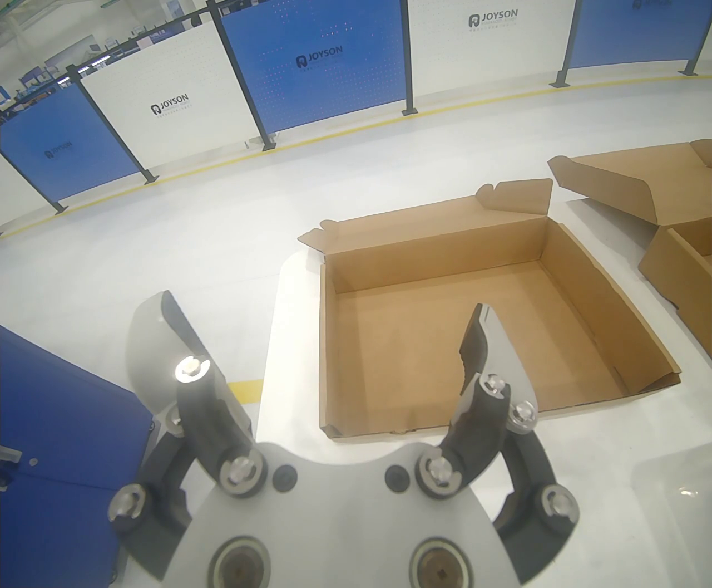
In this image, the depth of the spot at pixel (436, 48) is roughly 221cm.
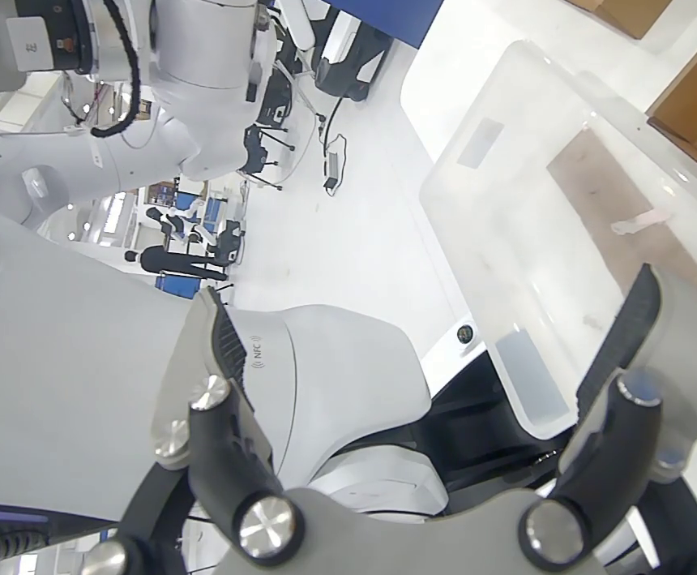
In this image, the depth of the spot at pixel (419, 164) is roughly 182cm.
